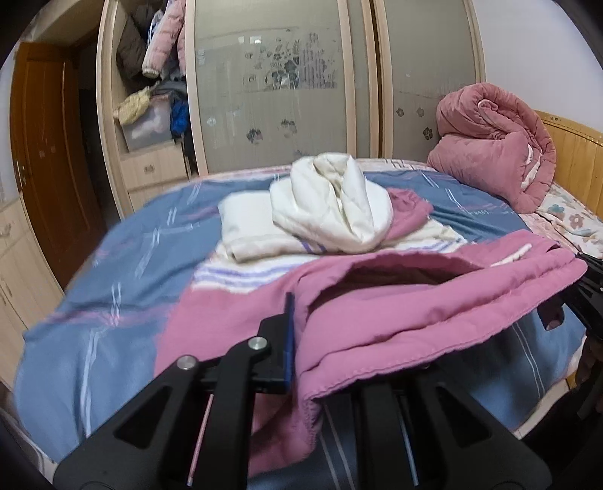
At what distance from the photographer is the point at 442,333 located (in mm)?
63

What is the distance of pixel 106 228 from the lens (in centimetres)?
168.9

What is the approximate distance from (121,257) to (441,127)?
1.462 m

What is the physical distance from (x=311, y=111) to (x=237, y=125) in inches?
14.55

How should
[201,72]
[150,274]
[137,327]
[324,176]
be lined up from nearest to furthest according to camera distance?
1. [137,327]
2. [150,274]
3. [324,176]
4. [201,72]

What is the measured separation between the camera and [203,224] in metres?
0.544

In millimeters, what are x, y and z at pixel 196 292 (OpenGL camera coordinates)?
(-151, -77, -308)

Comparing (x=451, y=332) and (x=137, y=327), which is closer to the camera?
(x=451, y=332)

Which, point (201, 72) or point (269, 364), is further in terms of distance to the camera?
point (201, 72)

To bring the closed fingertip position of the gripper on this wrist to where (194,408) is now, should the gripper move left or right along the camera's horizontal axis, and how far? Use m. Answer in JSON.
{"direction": "left", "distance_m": 0.032}

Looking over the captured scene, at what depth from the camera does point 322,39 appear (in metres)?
0.830

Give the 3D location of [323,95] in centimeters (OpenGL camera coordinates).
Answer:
(11.2, 71.1, -99.6)

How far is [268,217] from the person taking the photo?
42.2 cm

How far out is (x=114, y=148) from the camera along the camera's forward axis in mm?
926

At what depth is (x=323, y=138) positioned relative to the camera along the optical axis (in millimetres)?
1113

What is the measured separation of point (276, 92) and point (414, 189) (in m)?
0.776

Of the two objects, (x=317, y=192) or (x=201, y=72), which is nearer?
(x=317, y=192)

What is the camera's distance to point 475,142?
2.375 feet

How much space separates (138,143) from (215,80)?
1.861ft

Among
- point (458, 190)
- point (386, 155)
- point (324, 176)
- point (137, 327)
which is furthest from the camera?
point (386, 155)

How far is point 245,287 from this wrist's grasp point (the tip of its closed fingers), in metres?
0.219

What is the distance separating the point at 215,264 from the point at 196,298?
7.7 centimetres

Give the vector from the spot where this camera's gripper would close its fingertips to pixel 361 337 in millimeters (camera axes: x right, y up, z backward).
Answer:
(20, 2, 60)

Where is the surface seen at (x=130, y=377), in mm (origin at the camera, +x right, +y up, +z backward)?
(-203, -165, -183)

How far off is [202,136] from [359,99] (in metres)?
0.831

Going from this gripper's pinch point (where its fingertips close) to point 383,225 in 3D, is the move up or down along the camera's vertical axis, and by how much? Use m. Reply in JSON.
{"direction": "up", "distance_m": 0.058}

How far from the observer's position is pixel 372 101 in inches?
41.49
